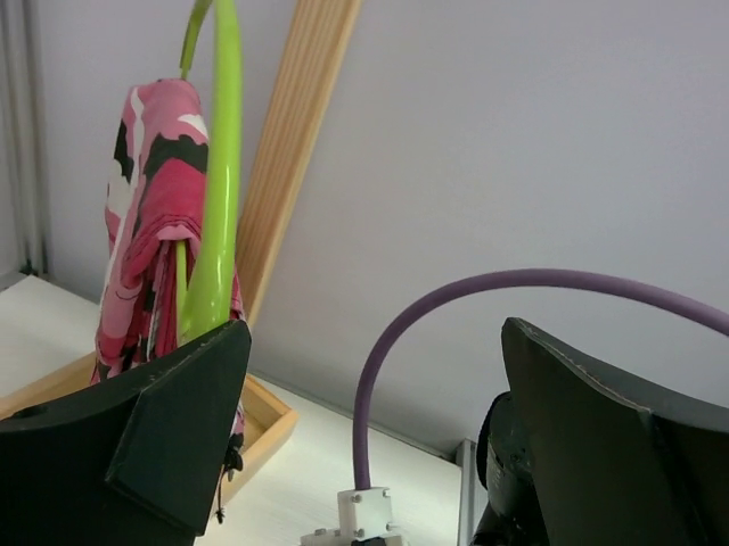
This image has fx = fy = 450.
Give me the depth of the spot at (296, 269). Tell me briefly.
In camera coordinates, the spot at (296, 269) has a depth of 607 mm.

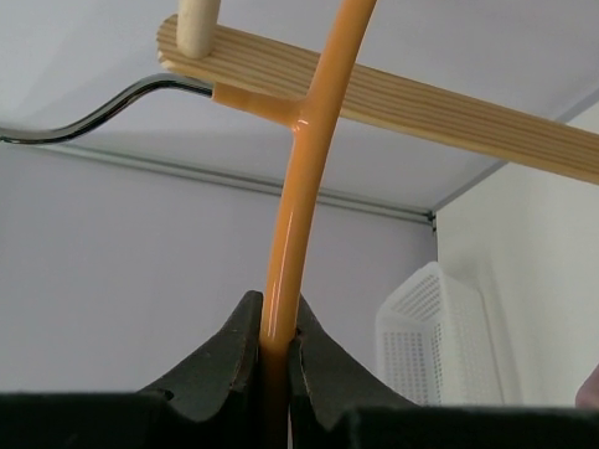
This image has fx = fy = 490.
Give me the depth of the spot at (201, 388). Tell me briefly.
In camera coordinates, the spot at (201, 388) has a depth of 77 mm.

